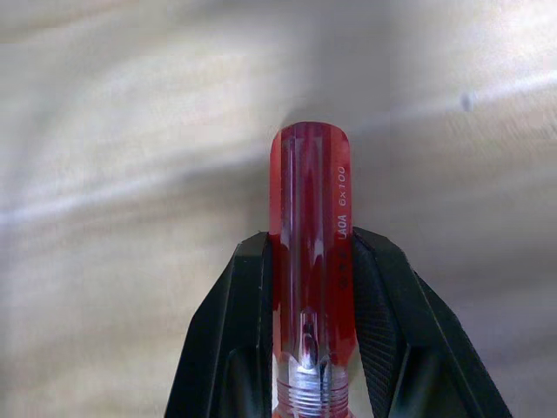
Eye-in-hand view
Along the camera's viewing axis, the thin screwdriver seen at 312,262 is 8.8 cm out.
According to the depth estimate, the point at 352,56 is 11.6 cm from the camera.
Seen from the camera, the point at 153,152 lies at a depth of 12.1 cm.
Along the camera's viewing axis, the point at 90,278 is 11.8 cm out.
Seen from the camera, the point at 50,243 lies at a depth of 12.2 cm.
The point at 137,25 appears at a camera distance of 12.7 cm.
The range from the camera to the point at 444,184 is 10.7 cm.
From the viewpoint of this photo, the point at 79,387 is 11.4 cm away.
